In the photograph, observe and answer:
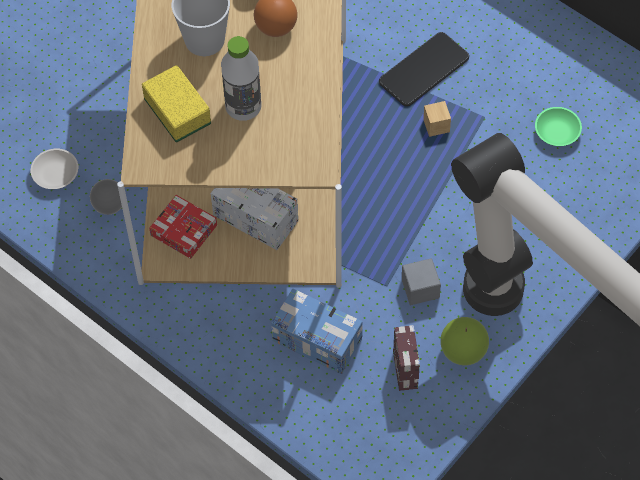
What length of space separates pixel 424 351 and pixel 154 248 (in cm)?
47.1

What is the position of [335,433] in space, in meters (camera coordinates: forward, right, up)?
(2.750, 0.024, -0.298)

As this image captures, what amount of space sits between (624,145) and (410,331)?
0.55 m

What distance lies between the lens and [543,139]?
2985 mm

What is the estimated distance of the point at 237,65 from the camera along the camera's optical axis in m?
2.56

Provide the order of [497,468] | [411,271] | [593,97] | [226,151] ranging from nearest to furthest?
[226,151], [411,271], [593,97], [497,468]

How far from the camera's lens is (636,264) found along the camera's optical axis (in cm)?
362.5

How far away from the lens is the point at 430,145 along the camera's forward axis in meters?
3.00

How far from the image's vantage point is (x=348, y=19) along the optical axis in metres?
3.14

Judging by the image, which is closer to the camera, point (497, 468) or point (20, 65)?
point (20, 65)

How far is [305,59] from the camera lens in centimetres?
272.3

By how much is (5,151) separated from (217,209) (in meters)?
0.39

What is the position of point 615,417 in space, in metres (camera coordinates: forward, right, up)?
(3.692, 0.610, -0.366)

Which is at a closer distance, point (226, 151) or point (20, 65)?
point (226, 151)

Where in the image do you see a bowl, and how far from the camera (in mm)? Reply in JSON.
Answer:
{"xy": [558, 126], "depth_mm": 3017}

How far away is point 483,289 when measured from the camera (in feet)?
9.14

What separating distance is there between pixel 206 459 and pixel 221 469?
0.03 metres

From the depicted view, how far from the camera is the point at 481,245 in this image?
107.39 inches
